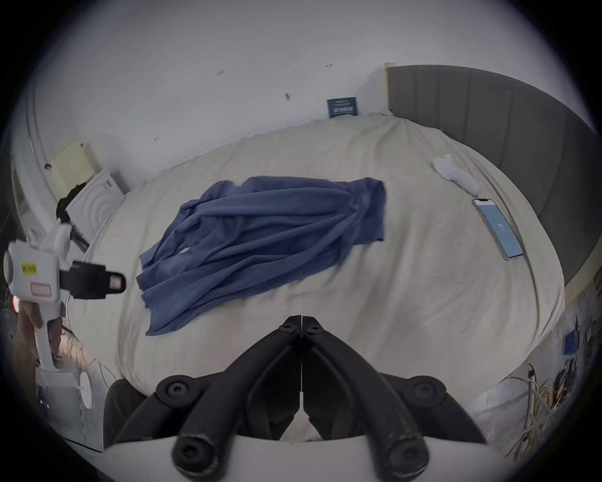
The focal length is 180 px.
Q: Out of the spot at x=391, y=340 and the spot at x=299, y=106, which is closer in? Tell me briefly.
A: I'd say the spot at x=391, y=340.
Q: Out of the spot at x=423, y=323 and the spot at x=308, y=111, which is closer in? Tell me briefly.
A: I'd say the spot at x=423, y=323.
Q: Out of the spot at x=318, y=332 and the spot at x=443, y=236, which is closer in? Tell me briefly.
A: I'd say the spot at x=318, y=332.
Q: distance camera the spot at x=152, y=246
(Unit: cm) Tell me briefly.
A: Close to 36 cm.
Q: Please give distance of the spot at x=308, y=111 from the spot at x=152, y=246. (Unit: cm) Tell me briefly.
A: I get 104 cm.
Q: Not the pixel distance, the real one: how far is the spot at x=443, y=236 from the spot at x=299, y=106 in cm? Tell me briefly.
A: ~104 cm
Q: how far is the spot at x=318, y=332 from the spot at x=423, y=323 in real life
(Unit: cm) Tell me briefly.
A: Somewhere around 15 cm.
